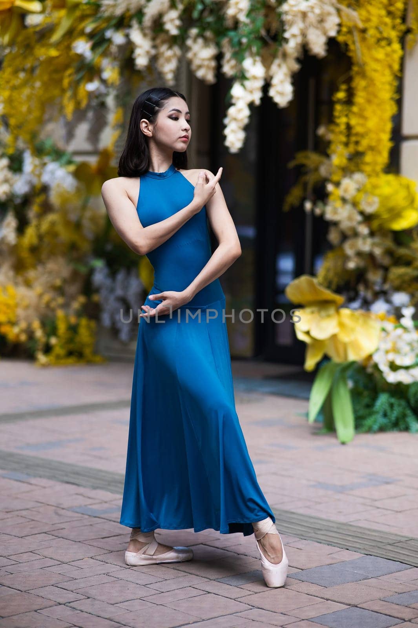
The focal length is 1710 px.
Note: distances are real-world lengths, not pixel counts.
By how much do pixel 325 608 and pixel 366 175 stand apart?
279 inches

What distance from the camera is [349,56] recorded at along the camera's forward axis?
13862 mm

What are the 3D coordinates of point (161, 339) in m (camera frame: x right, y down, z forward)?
(-0.18, 0.10, 6.54)

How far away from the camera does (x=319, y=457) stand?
10163 millimetres

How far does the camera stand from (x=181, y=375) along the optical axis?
6.41m

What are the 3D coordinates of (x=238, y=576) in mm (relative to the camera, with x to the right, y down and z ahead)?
(111, 986, 6429)

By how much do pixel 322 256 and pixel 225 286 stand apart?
168 cm

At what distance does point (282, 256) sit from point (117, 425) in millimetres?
5673

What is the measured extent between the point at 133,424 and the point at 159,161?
104 cm

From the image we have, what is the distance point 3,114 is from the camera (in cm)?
1458

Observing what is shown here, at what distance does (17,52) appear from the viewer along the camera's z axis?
44.6 feet

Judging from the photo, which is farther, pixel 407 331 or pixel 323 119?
pixel 323 119

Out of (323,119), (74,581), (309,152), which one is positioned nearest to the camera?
(74,581)

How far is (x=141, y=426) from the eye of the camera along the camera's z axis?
668 cm

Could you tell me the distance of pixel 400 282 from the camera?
12.3 metres

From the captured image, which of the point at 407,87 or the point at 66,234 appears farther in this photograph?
the point at 66,234

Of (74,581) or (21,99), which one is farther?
(21,99)

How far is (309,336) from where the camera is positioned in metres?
11.4

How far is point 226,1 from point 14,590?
695 centimetres

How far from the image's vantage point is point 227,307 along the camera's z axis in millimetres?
17921

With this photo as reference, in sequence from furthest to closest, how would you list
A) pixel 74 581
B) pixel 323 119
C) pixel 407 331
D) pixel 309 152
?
pixel 323 119 → pixel 309 152 → pixel 407 331 → pixel 74 581

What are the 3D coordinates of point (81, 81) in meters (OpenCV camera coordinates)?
(-1.02, -1.85, 13.66)

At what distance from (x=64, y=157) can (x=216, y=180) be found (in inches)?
448
